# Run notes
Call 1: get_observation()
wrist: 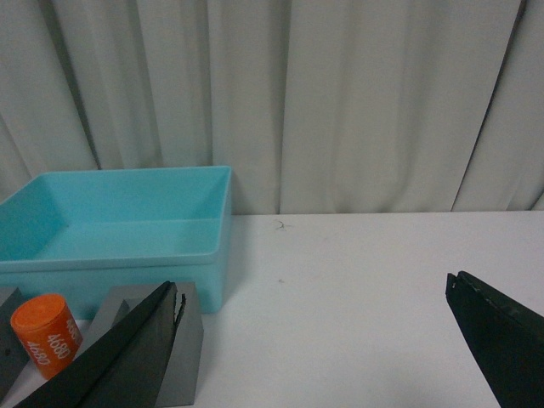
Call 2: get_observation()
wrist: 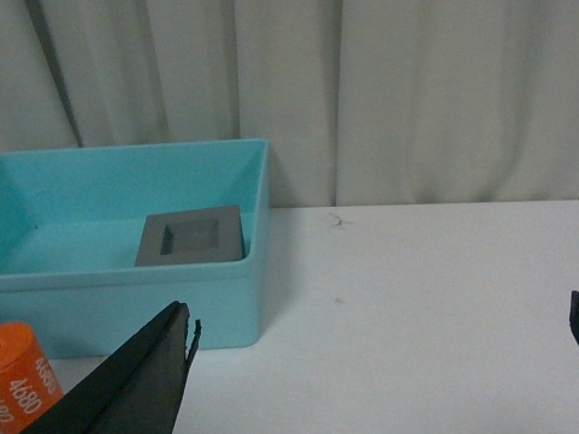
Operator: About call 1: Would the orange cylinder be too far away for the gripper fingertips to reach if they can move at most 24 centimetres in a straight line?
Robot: Yes
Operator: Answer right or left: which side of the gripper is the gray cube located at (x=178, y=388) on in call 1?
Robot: Left
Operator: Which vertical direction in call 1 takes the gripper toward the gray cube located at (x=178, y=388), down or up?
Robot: Down
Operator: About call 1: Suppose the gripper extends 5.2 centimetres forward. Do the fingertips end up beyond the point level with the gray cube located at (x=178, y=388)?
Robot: No
